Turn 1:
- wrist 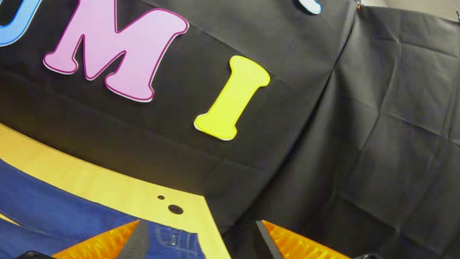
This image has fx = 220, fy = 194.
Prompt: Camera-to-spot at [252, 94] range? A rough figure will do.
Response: 743 mm

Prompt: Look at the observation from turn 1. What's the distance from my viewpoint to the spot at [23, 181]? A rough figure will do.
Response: 337 mm

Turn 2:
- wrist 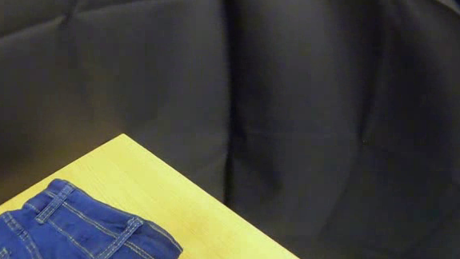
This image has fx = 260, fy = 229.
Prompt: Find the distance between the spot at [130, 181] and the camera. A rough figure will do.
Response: 304 mm

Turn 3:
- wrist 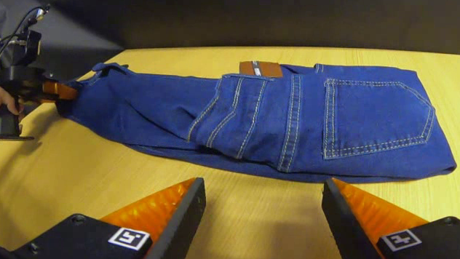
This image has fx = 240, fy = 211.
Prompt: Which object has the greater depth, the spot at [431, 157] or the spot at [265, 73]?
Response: the spot at [265, 73]

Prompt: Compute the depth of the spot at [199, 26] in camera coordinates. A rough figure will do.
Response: 477 mm

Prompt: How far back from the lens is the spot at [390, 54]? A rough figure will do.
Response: 341 mm

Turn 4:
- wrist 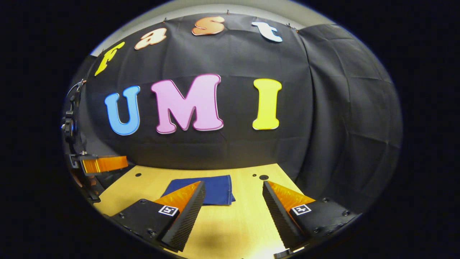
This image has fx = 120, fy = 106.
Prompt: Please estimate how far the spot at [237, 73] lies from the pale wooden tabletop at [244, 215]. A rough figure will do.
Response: 741 mm

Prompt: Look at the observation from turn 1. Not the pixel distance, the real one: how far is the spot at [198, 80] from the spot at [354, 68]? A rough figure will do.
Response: 771 mm

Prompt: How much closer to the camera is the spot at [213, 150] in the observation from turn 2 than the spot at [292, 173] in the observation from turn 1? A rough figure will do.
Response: 356 mm

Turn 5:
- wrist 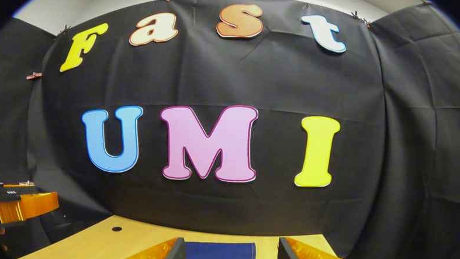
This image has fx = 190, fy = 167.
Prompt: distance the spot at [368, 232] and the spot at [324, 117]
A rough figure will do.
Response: 659 mm

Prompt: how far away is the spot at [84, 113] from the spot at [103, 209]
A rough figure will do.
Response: 617 mm

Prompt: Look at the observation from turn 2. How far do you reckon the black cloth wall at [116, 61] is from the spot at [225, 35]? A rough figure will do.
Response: 235 mm

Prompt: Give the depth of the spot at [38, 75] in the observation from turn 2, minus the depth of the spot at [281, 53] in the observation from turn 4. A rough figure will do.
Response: -301 mm

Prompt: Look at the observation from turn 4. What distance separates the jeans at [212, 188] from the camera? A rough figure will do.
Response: 489 mm

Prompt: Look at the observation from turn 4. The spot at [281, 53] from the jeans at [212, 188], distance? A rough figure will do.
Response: 970 mm

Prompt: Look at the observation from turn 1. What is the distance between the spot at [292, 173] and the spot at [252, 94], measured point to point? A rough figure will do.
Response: 439 mm

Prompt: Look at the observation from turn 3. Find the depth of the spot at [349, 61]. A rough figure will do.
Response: 358 mm

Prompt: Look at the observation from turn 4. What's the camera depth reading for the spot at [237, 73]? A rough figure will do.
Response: 520 mm

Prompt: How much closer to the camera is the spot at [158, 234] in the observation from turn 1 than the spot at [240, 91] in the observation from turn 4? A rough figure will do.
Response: 75 mm

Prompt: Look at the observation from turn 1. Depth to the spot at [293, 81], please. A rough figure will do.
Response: 803 mm

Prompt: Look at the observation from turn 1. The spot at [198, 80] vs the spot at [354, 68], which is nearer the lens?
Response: the spot at [198, 80]

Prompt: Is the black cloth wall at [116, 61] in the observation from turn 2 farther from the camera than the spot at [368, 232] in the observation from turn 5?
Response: no

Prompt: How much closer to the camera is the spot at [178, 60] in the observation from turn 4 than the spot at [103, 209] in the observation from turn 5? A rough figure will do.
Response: 352 mm

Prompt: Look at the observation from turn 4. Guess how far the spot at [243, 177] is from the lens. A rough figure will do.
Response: 621 mm

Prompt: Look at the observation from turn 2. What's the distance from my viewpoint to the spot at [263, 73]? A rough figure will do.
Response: 496 mm

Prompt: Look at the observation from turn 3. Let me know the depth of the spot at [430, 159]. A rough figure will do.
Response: 159 mm

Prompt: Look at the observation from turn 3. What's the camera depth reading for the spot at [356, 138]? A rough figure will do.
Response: 200 mm

